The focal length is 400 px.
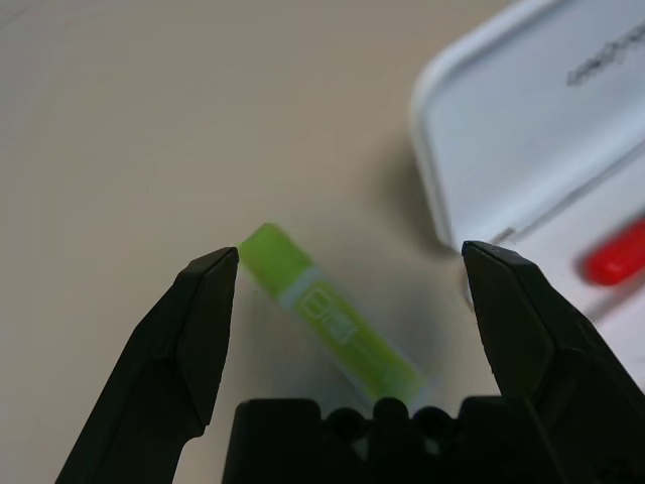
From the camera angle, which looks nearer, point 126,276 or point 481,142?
point 481,142

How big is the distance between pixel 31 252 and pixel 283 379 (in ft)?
0.524

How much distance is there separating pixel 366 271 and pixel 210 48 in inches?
7.24

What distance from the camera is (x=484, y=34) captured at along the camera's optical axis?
0.387 feet

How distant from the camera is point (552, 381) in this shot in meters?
0.076

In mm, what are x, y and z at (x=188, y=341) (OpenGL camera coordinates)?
(-29, -21, -85)

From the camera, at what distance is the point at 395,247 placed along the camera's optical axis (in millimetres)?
192

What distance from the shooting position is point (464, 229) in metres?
0.163

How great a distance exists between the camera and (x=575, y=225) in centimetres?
18.2

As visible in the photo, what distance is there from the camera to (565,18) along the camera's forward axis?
0.129 meters

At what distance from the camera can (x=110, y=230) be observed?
0.712 feet

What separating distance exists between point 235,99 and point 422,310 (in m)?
0.164

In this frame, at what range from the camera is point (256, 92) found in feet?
0.789

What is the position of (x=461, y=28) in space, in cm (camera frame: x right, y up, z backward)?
(8.3, 13.0, -23.9)

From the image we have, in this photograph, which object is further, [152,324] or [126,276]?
[126,276]

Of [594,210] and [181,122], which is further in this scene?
[181,122]

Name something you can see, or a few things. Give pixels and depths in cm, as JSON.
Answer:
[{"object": "green bar", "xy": [333, 327], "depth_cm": 16.7}]

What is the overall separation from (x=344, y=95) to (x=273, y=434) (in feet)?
0.679
